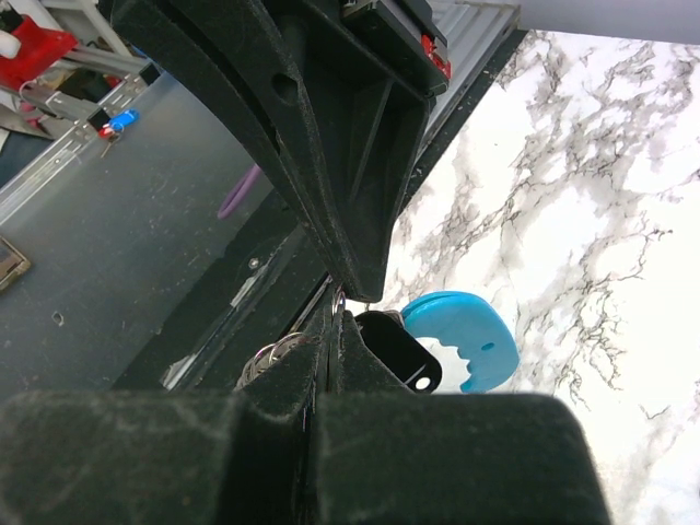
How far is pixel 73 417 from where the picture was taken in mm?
33

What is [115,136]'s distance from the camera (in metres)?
0.66

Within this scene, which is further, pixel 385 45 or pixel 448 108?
pixel 448 108

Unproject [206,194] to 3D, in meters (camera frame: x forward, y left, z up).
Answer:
(0.529, 0.181, 0.087)

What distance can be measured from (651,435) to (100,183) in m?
0.68

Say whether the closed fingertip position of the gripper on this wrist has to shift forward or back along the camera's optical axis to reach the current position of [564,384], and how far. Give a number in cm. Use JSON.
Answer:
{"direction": "forward", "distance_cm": 16.3}

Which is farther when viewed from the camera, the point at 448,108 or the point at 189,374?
the point at 448,108

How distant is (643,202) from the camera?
370 millimetres

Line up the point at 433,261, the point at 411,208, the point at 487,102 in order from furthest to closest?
1. the point at 487,102
2. the point at 411,208
3. the point at 433,261

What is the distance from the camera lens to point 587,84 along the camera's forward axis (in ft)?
1.51

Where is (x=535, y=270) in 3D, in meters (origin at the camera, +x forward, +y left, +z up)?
(0.364, -0.155, -0.005)

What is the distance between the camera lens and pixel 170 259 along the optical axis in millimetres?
485

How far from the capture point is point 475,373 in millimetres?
189

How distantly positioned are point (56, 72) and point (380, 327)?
96.8 centimetres

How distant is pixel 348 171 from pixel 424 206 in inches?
11.63

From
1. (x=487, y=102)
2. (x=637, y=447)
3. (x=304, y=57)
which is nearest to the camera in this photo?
(x=304, y=57)

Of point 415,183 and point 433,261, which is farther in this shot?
point 415,183

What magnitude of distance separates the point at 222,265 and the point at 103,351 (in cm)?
15.0

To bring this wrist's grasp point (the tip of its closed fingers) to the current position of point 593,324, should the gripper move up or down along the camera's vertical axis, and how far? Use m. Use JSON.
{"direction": "down", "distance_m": 0.026}

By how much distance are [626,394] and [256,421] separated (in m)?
0.34

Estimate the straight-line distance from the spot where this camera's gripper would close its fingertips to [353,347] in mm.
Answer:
41

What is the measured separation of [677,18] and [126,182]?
0.70 metres

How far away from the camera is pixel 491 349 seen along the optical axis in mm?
185

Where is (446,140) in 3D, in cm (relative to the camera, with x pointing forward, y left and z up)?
(47.3, -10.4, 13.7)

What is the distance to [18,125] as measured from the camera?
32.34 inches

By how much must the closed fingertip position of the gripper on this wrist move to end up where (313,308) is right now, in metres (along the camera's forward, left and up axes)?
(0.261, 0.032, -0.022)

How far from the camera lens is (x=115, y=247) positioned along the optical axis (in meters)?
0.52
